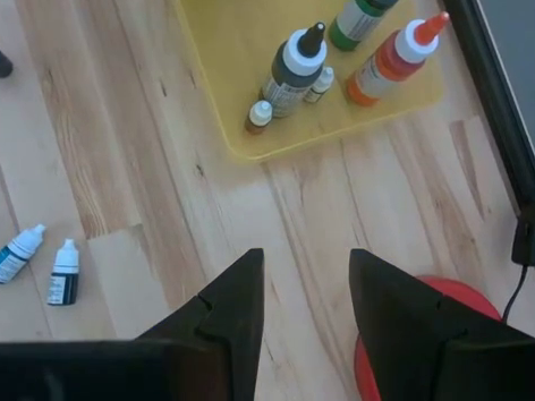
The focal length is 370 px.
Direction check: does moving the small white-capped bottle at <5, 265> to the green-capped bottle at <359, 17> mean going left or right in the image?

Right.

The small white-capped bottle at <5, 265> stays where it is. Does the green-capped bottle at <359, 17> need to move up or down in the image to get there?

Down.

